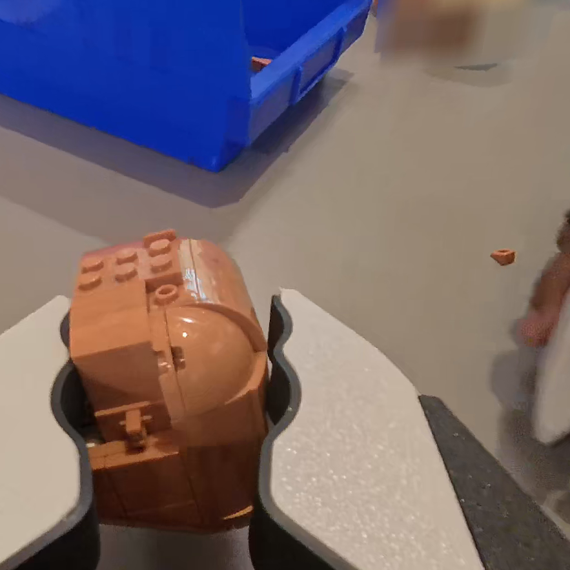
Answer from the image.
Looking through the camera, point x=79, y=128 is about 328 millimetres away.
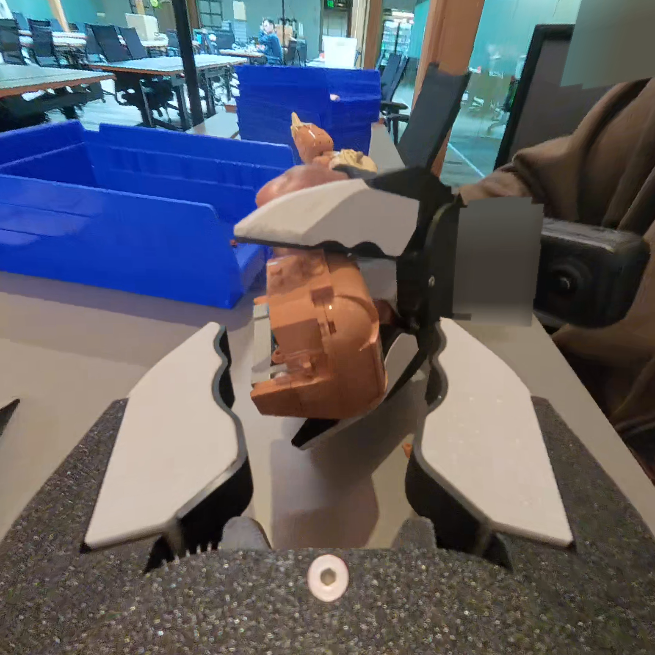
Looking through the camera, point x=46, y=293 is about 329 millimetres away.
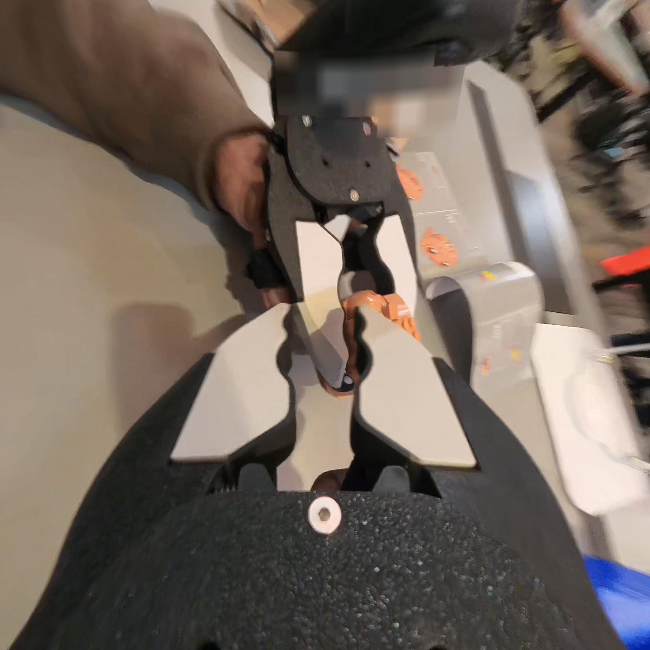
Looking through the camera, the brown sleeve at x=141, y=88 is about 165 millimetres away.
